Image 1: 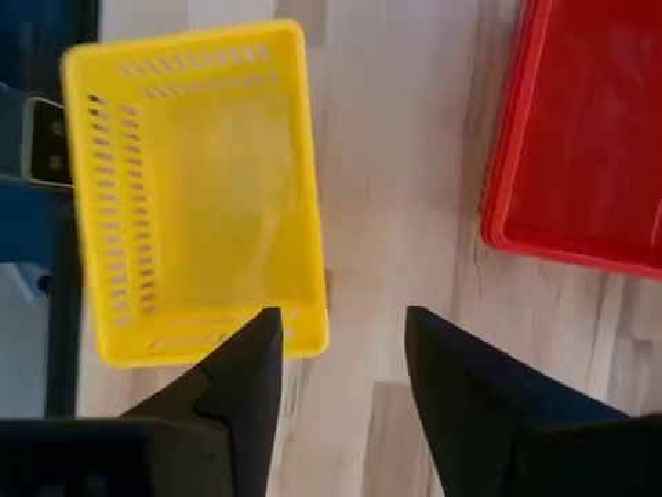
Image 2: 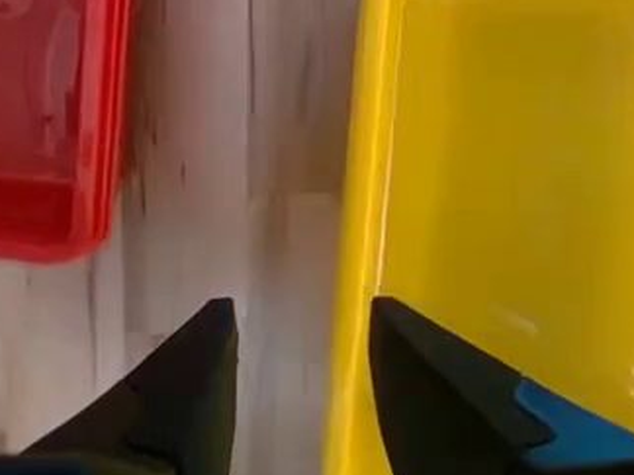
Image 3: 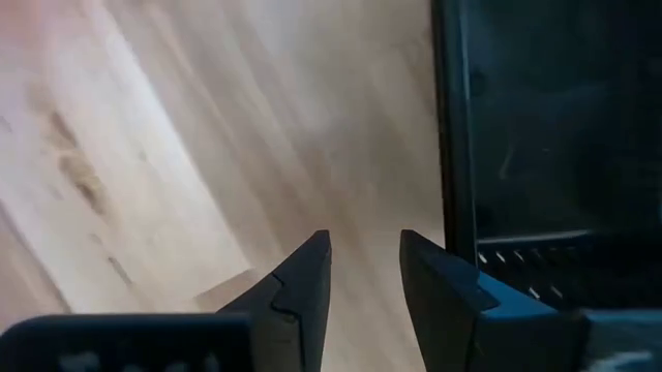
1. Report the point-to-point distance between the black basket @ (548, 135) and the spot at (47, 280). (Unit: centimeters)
24.3
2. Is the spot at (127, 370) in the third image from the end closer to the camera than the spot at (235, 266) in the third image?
No.
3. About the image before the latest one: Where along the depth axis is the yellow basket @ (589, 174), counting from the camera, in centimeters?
22.1
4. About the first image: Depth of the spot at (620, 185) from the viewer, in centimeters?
25.8
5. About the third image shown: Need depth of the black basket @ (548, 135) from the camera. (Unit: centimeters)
14.6
